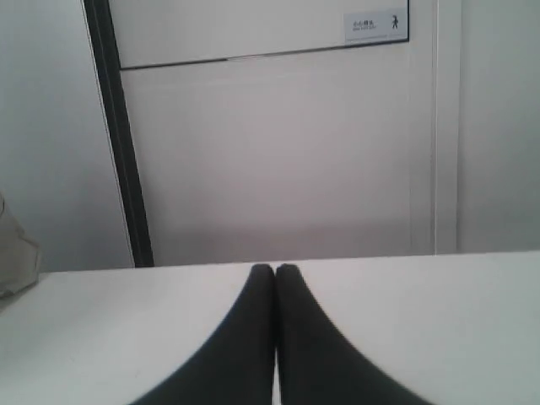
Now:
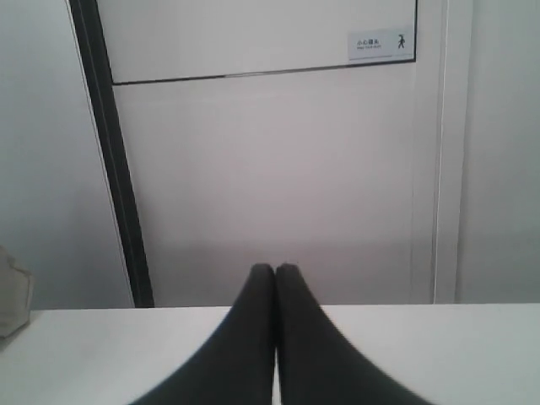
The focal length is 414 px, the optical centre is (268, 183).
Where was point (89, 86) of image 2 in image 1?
[98, 69]
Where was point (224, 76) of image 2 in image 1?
[227, 59]
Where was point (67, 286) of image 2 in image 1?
[73, 268]
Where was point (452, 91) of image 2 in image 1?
[446, 69]
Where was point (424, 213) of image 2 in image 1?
[423, 191]
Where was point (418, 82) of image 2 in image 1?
[413, 61]
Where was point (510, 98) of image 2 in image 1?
[502, 74]
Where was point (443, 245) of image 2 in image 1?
[443, 223]
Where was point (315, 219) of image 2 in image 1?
[317, 199]
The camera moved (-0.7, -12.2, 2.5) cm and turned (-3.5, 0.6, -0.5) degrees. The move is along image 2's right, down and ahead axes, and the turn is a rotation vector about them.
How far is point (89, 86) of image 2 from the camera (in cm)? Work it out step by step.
Same point in image 1: (98, 69)
Lens distortion: small
Corrected for the turn = (98, 69) rotated by (3.5, -0.6, 0.5) degrees = (91, 39)
Disparity in y = 39 − 86 = -47 px
Pixels from centre = 39 − 183 = -144 px
Depth = (focal length × move down − pixels from centre × move ahead) ÷ disparity = (414 × (-12.2) − (-144) × 2.5) ÷ (-47) = (-5050.8 − (-360)) ÷ (-47) = -4690.8 ÷ (-47) = 99.8 cm
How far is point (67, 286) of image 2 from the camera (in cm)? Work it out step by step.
Same point in image 1: (73, 268)
Lens distortion: small
Corrected for the turn = (73, 268) rotated by (3.5, -0.6, 0.5) degrees = (69, 241)
Disparity in y = 241 − 286 = -45 px
Pixels from centre = 241 − 183 = 58 px
Depth = (focal length × move down − pixels from centre × move ahead) ÷ disparity = (414 × (-12.2) − 58 × 2.5) ÷ (-45) = (-5050.8 − 145) ÷ (-45) = -5195.8 ÷ (-45) = 115.5 cm
